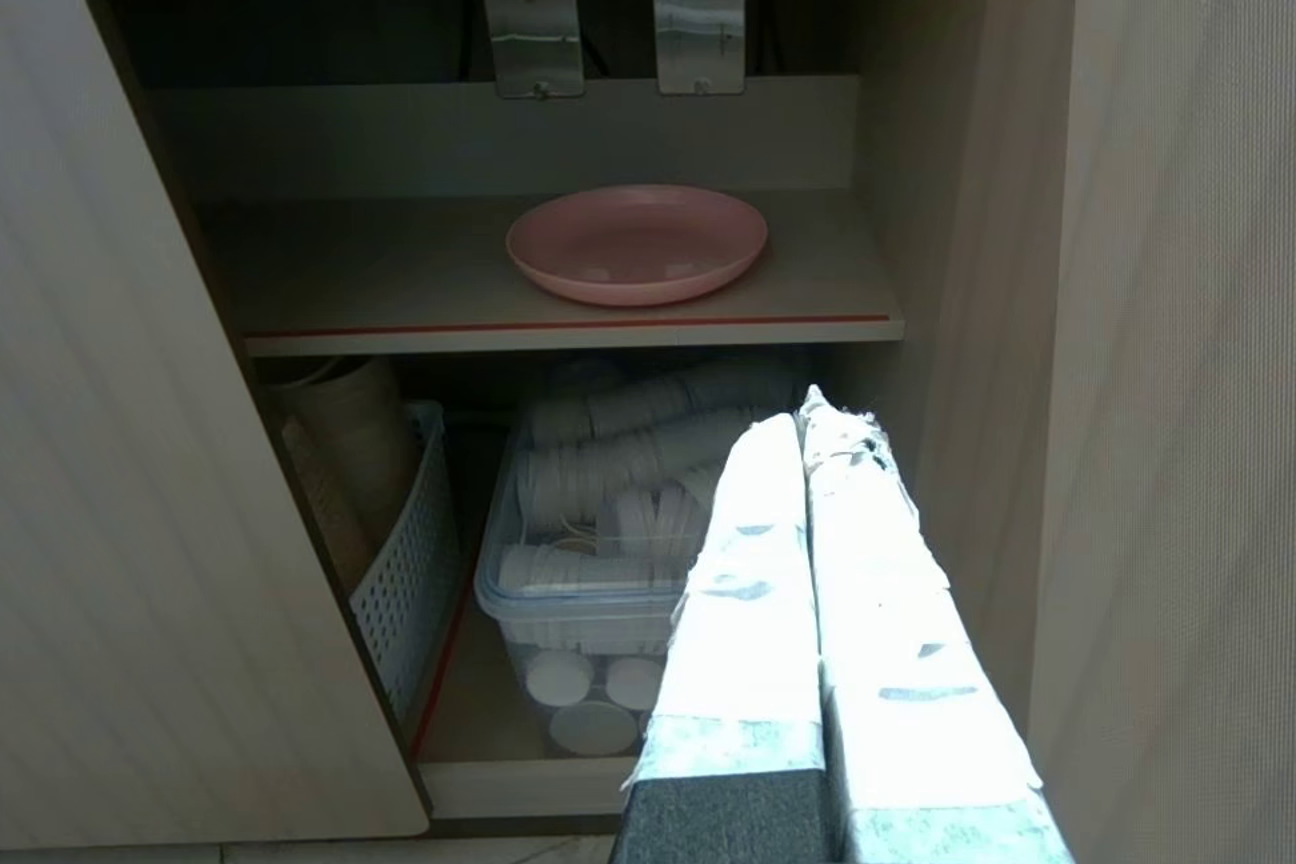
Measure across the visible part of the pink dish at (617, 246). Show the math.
Physical size: about 19.4 cm
Edge pixels: (507, 246), (763, 246)
Apparent size = 763 - 507 = 256 px
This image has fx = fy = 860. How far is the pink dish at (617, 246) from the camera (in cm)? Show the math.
Depth = focal length * physical size / apparent size = 860 * 19.4 / 256 = 65.2 cm
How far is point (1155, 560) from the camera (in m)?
0.309
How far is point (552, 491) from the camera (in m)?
0.815
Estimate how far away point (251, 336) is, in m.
0.606
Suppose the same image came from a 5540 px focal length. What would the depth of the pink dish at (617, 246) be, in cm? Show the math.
Depth = focal length * physical size / apparent size = 5540 * 19.4 / 256 = 419.8 cm
